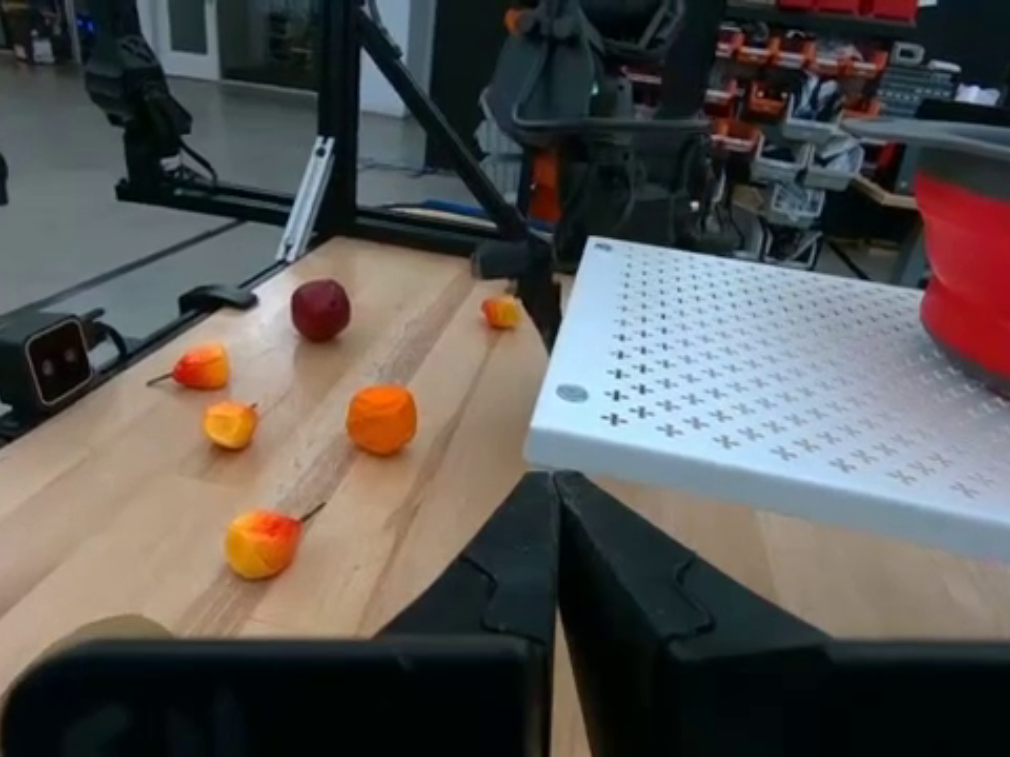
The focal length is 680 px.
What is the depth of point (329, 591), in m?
0.306
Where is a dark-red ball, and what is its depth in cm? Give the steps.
Location: (322, 312)
Edges: (320, 280), (320, 341)
Size in pixels = 341 - 280 = 61 px
Actual size: about 4.8 cm
Depth = focal length * actual size / size in pixels = 680 * 4.8 / 61 = 53.5 cm
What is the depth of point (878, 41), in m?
2.146
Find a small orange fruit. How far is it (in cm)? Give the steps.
Location: (384, 417)
Edges: (380, 385), (380, 455)
Size in pixels = 455 - 385 = 70 px
Actual size: about 4.1 cm
Depth = focal length * actual size / size in pixels = 680 * 4.1 / 70 = 39.8 cm
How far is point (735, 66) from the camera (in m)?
2.243
